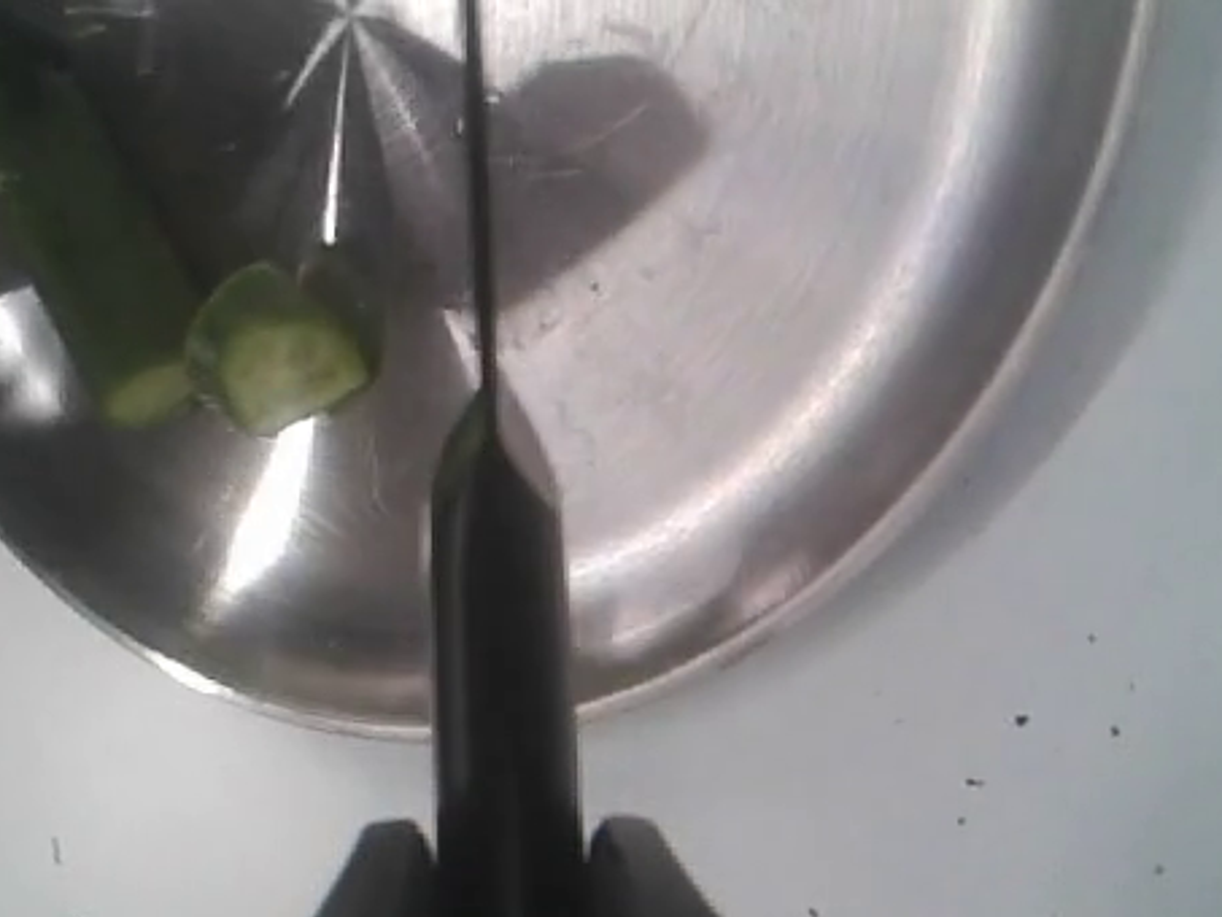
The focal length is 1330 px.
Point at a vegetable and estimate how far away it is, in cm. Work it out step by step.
Position in the image: (31, 146)
Opposite edges: (9, 237), (125, 169)
Size in pixels = √((125 - 9)² + (237 - 169)²) = 134 px
Actual size ≈ 2.5 cm
Depth = focal length · actual size / size in pixels = 1330 · 2.5 / 134 = 24.8 cm
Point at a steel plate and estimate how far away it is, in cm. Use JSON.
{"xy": [791, 217], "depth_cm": 21.0}
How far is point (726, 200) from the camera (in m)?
0.214
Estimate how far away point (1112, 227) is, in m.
0.192
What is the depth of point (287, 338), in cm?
23.7
